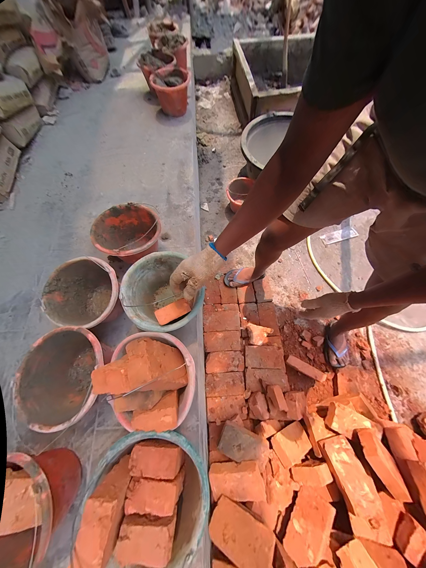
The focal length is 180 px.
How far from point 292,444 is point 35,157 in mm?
2011

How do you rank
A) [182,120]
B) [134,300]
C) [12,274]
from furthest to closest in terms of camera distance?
1. [182,120]
2. [12,274]
3. [134,300]

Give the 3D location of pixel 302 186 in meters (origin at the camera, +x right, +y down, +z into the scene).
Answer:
(0.185, -0.203, 0.377)

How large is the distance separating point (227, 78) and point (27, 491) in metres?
2.677

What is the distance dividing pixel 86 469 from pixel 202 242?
46.85 inches

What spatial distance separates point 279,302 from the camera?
114.6 centimetres

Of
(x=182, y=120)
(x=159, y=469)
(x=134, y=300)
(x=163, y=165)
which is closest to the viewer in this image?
(x=159, y=469)

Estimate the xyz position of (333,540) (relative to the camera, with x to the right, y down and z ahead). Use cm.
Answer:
(39.7, 84.8, 60.2)

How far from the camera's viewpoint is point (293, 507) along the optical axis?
0.664m

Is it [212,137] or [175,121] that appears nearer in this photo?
[175,121]

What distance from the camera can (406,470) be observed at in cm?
65.5

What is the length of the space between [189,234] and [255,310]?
0.585 m

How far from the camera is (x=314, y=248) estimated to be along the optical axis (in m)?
1.278

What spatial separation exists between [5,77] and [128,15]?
3.486ft

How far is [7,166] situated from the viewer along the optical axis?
0.938 meters

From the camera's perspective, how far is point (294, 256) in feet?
4.101

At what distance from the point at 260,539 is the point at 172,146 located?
67.72 inches

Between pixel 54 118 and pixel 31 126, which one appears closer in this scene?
pixel 31 126

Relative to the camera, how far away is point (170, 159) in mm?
1031

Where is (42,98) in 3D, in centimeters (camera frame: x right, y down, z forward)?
(-103.1, -112.3, 110.1)

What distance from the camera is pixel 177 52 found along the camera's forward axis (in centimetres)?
103.8

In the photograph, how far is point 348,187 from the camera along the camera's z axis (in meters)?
0.435

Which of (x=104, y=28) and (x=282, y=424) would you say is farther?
(x=104, y=28)
